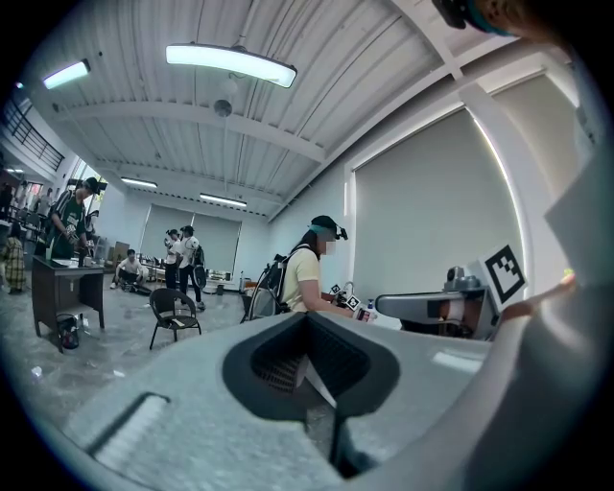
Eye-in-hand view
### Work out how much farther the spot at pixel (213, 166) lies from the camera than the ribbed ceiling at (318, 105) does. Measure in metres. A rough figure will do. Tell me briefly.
1.2 metres, approximately.

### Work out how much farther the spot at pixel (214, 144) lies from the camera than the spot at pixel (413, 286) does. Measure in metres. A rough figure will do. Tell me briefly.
0.9 metres, approximately.

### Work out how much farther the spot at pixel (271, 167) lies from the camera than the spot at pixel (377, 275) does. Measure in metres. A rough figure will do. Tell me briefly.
1.2 metres, approximately.

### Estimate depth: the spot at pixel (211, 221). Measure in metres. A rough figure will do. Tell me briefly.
The spot at pixel (211, 221) sits about 4.2 metres away.

